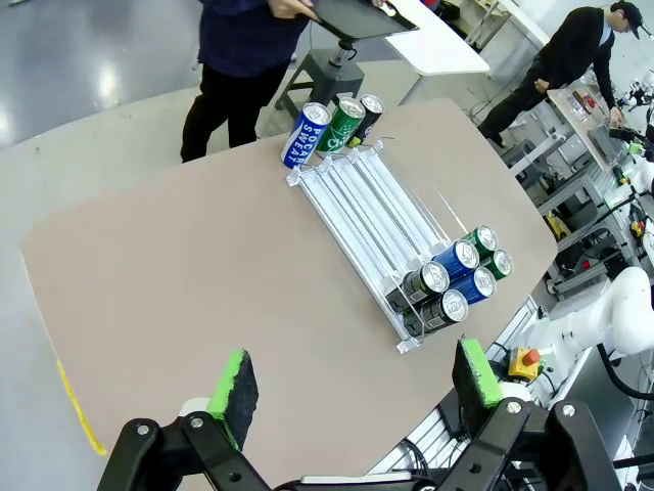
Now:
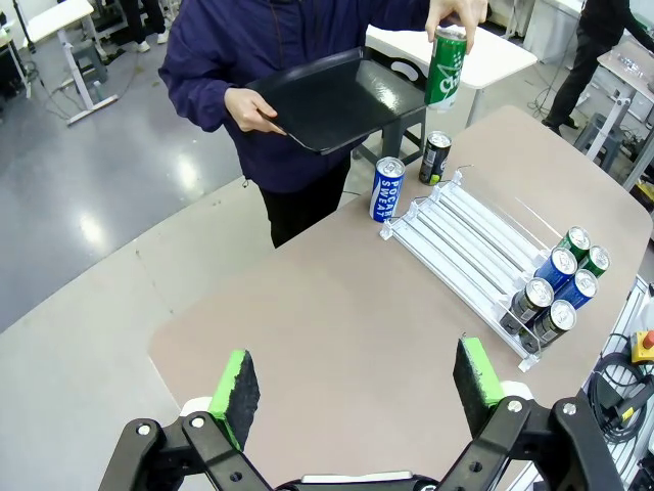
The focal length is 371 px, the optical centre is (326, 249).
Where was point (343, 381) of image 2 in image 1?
[214, 320]
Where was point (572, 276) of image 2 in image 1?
[472, 271]
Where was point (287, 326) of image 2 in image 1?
[167, 249]
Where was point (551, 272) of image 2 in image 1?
[450, 261]
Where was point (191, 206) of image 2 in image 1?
[102, 113]
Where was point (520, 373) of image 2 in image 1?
[397, 355]
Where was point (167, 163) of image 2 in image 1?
[91, 65]
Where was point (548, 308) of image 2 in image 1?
[440, 295]
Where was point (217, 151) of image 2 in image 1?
[142, 66]
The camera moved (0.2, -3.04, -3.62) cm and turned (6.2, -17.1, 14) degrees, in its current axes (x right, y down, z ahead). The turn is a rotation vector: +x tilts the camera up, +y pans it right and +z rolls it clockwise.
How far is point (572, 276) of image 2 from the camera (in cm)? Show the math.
In image 1: (472, 271)
Lens distortion: too large to triangulate
Depth: about 51.8 cm
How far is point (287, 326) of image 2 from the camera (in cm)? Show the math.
In image 1: (167, 249)
Lens distortion: too large to triangulate
Depth: about 61.3 cm
